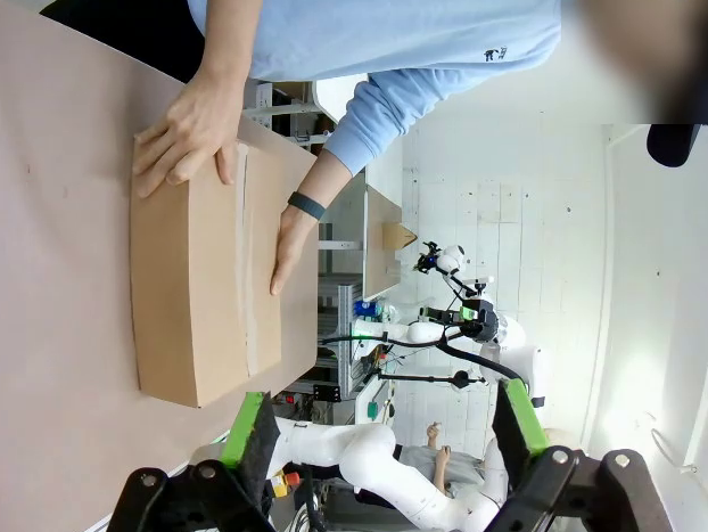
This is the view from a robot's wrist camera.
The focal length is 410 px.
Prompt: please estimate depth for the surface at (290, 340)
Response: About 1.00 m

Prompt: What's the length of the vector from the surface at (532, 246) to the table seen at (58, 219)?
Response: About 3.30 m

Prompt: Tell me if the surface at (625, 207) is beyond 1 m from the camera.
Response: Yes

